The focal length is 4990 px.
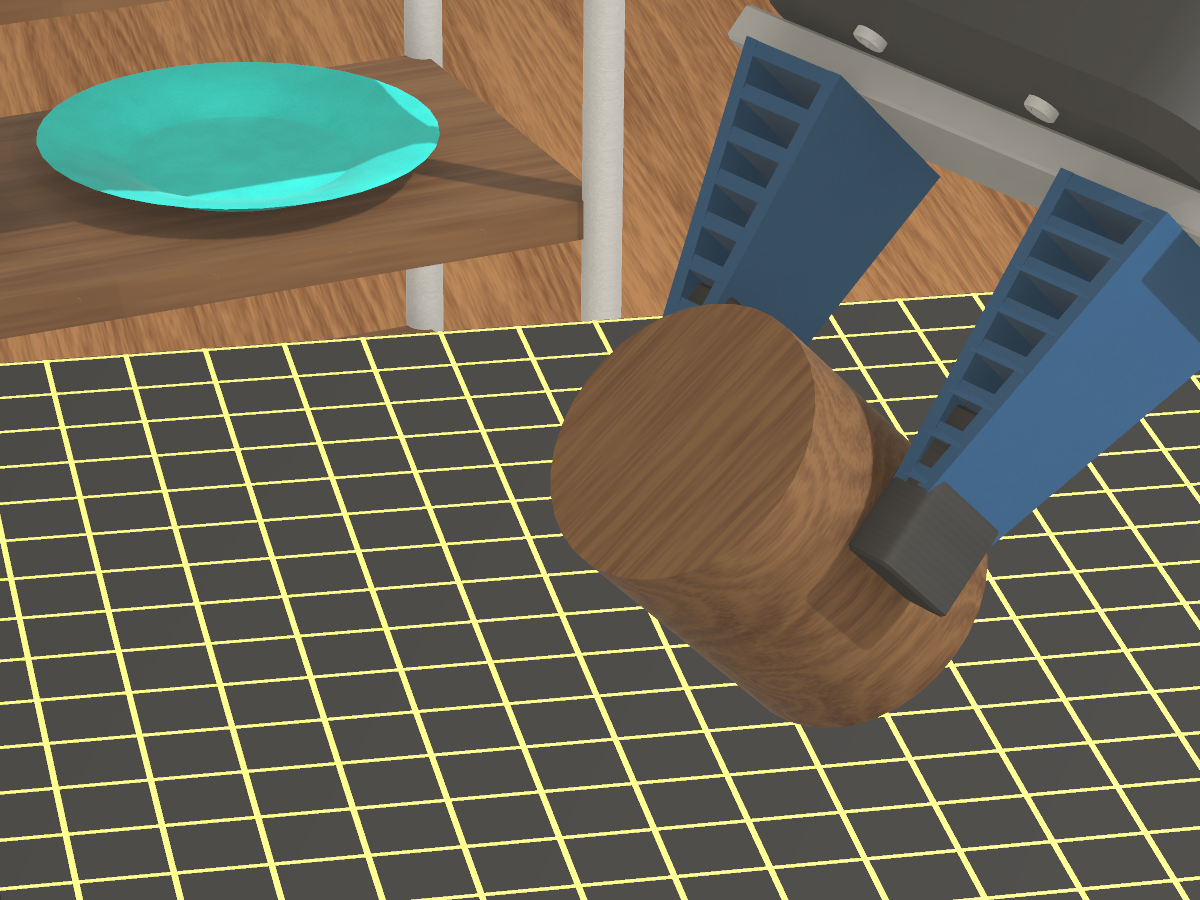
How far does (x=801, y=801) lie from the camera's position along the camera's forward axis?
34.15 inches

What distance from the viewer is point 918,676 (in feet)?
2.30

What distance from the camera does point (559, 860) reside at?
0.85 meters

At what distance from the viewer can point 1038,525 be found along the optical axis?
96.8cm

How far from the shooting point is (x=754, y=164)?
2.373ft

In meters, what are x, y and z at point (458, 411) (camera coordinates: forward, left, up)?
(1.014, 0.029, 0.008)

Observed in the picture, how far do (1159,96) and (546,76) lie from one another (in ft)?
9.38

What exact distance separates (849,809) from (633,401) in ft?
0.63

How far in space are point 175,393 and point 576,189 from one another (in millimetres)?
1163

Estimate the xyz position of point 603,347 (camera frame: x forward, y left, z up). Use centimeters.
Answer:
(104.3, -0.1, 2.1)

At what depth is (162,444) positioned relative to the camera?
1.00 m

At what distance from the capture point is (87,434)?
100.2 centimetres

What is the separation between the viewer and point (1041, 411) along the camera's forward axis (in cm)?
67.7

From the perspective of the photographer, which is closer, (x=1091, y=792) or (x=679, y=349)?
(x=679, y=349)

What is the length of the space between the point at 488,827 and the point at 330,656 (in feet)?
0.23

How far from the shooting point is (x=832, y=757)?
0.88 m

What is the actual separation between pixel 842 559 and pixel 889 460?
0.056ft

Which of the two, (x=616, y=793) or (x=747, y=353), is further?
(x=616, y=793)

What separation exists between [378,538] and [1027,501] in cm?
29.2

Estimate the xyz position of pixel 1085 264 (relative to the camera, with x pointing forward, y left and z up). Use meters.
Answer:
(0.683, -0.067, 0.025)
